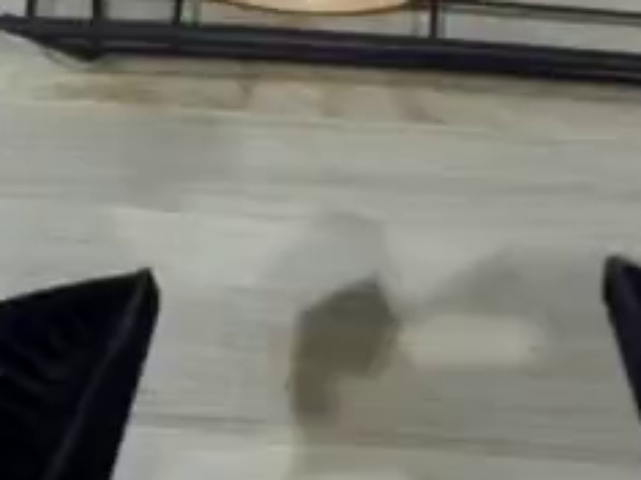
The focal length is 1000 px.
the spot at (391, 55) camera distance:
415 mm
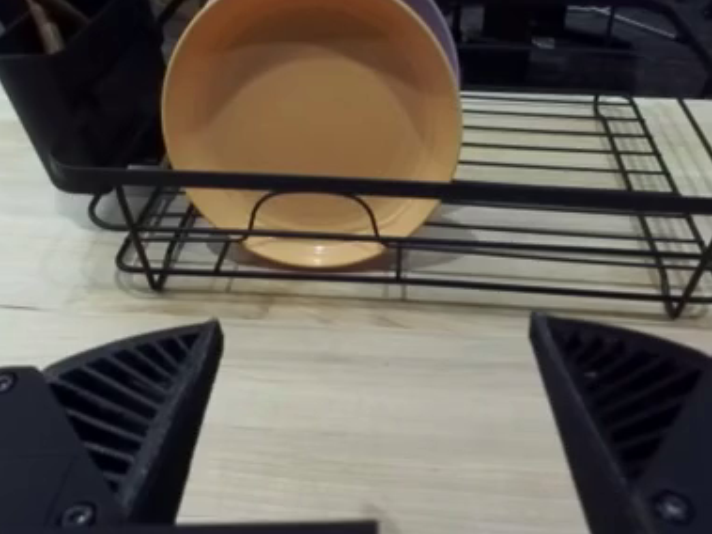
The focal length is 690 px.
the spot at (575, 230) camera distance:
459 mm
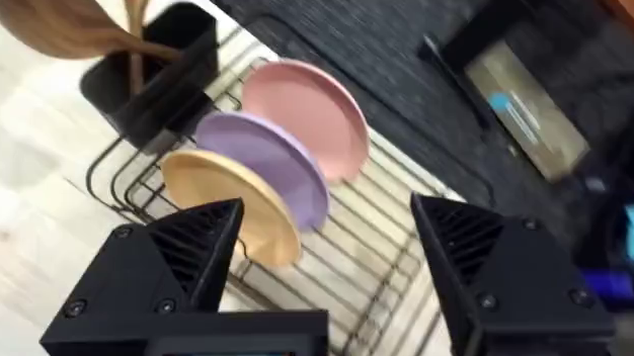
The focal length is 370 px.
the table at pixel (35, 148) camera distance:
444 mm
